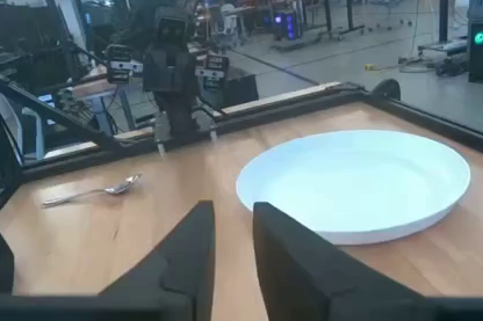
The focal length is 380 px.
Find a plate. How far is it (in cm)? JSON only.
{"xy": [367, 184], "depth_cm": 46.7}
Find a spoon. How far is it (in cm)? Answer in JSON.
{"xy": [116, 190], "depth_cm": 61.8}
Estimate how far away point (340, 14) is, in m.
5.086
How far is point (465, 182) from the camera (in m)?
0.381
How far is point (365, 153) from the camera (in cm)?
54.3
